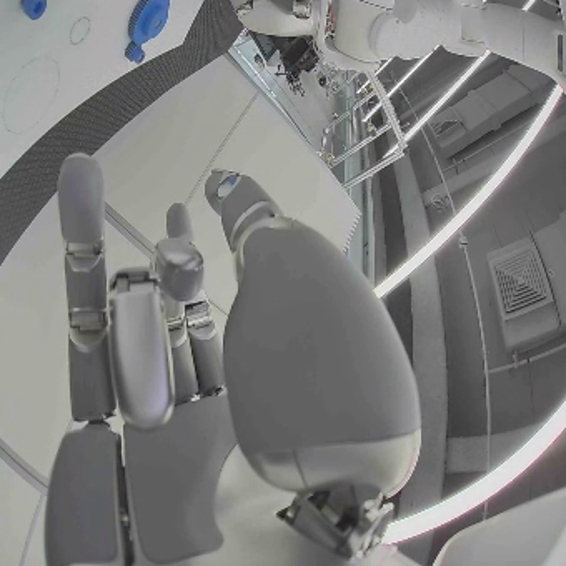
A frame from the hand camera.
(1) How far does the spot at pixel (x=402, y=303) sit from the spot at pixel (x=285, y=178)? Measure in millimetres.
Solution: ~1957 millimetres
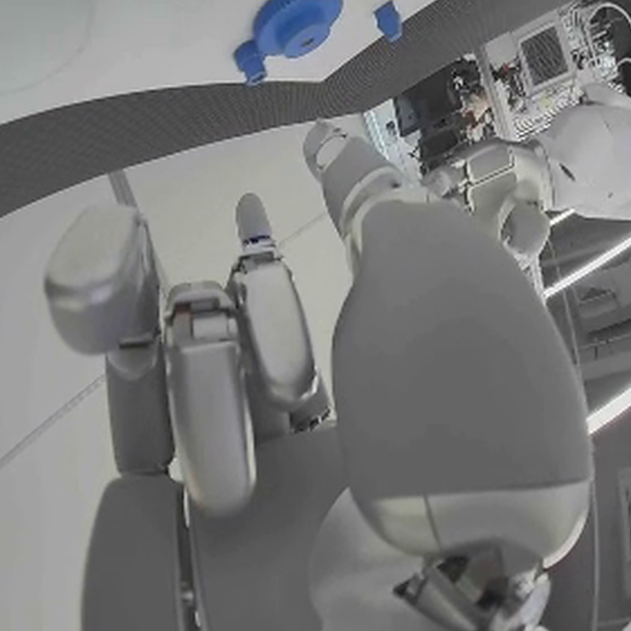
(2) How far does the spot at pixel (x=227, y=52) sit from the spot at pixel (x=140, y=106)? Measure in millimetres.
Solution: ~79 millimetres
